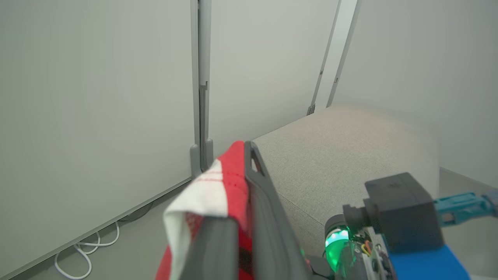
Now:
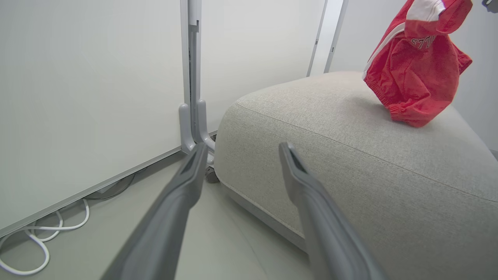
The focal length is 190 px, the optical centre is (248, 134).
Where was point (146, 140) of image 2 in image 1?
[164, 175]
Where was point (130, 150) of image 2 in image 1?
[151, 184]
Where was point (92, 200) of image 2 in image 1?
[121, 222]
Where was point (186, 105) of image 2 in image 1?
[196, 145]
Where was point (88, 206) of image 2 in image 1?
[118, 226]
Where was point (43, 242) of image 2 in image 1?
[87, 255]
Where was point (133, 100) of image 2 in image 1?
[155, 148]
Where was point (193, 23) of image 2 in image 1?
[203, 84]
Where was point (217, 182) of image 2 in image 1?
hidden
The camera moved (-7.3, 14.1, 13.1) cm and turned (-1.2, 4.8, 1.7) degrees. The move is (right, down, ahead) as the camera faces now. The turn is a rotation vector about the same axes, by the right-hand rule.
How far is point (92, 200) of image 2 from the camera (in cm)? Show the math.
In image 1: (121, 222)
Lens distortion: too large to triangulate
Estimated depth ≈ 54.9 cm
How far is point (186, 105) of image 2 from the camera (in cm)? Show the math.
In image 1: (196, 145)
Lens distortion: small
Without the rotation = (196, 145) rotated by (1.2, -4.8, -1.7) degrees = (179, 143)
Parallax in y = 143 − 105 = 38 px
Pixels from centre = 143 − 134 = 9 px
Depth = (focal length × move down − pixels from centre × move ahead) / parallax = (190 × 14.1 − 9 × 13.1) / 38 = (2679 − 117.9) / 38 = 2561.1 / 38 = 67.4 cm
